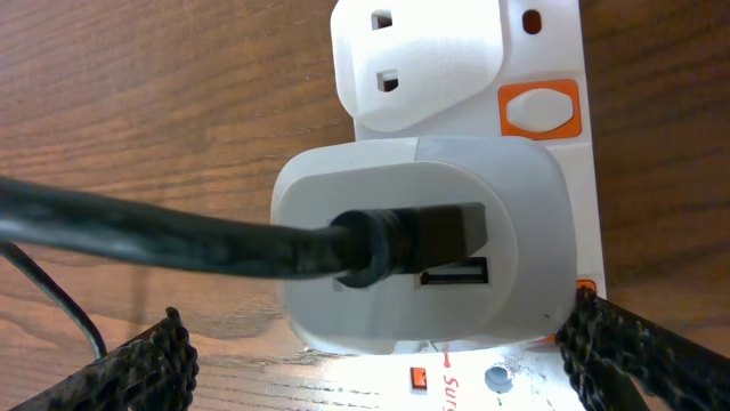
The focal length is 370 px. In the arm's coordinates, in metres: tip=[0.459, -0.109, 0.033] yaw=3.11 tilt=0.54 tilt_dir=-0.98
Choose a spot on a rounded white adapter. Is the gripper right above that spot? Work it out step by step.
Rounded white adapter: at (497, 171)
Going straight down, the gripper lands at: (360, 339)
Offset right in the image ≈ 0.033 m
Offset up in the image ≈ 0.041 m
Image right, in the arm's axes = (cos(yaw), sin(yaw)) = (cos(3.11), sin(3.11)) = (-1.000, 0.032)
Image up, in the arm's axes = (-sin(yaw), cos(yaw)) = (-0.032, -1.000)
Move = offset right × image right + offset up × image up = 0.033 × (-1.000, 0.032) + 0.041 × (-0.032, -1.000) = (-0.034, -0.040) m
Goal = tip + move = (0.459, -0.109) + (-0.034, -0.040) = (0.425, -0.149) m
Length of the move = √((-0.034)² + (-0.040)²) = 0.052 m
Lined up (within 0.02 m)? 0.052 ≥ 0.02, so no
